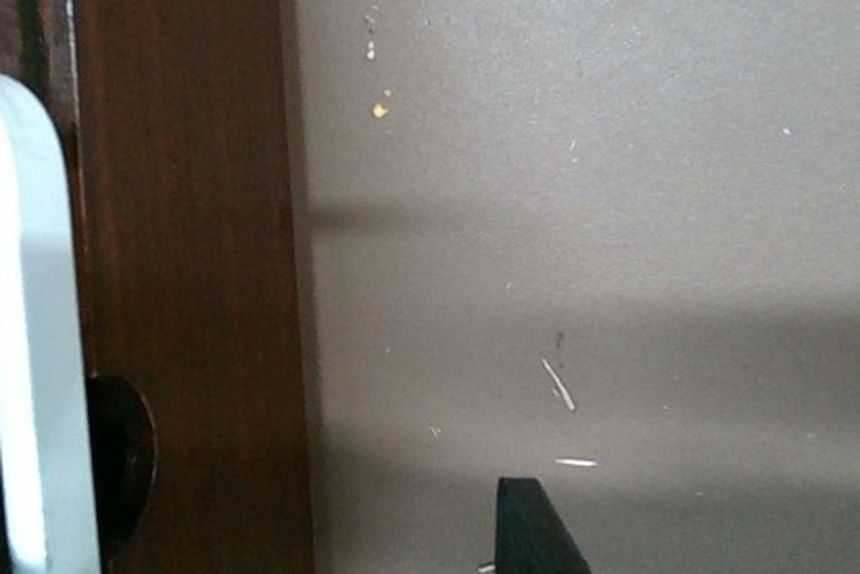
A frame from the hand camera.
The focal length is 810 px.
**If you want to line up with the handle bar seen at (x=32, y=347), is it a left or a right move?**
It's left for the handle bar seen at (x=32, y=347).

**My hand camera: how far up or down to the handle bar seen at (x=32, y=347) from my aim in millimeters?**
Should be 42 millimeters up.

